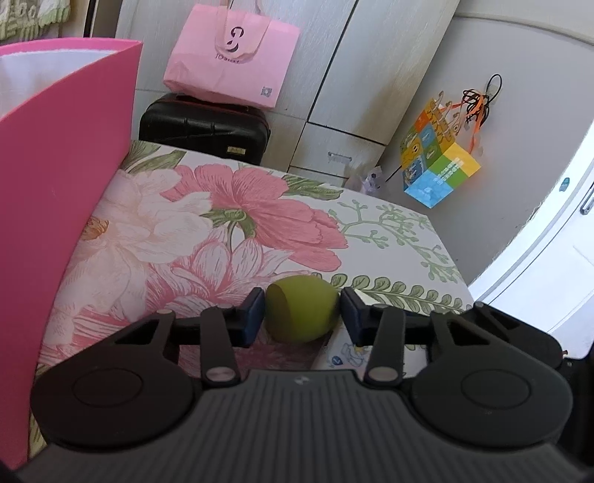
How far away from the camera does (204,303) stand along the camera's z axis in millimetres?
157

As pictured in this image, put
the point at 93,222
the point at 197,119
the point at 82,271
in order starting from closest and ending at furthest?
the point at 82,271
the point at 93,222
the point at 197,119

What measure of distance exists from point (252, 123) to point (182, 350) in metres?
0.670

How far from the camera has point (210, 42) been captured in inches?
22.81

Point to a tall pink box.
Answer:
(56, 223)

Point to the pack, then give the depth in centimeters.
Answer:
(344,353), 14.0 centimeters

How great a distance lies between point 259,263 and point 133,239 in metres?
0.093

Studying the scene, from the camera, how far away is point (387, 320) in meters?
0.092

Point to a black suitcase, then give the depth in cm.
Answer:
(204,126), 63.6 cm

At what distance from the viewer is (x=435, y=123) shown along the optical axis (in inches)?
25.63

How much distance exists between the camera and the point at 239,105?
28.81 inches

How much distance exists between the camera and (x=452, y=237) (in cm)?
65.2

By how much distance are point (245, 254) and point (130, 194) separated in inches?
4.29

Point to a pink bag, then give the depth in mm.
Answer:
[230, 56], 605 mm

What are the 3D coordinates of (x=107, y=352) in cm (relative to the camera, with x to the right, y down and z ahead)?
(-5.3, 3.4, 5.7)

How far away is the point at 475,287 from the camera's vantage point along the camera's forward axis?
577mm

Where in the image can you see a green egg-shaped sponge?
[300,312]

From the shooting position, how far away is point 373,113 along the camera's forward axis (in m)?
0.923

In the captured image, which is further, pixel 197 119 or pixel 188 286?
pixel 197 119

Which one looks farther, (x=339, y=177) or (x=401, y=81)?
(x=339, y=177)

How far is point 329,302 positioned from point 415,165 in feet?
2.134

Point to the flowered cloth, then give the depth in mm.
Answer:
(390, 230), 295 mm

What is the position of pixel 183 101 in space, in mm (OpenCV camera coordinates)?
(-319, -348, 655)
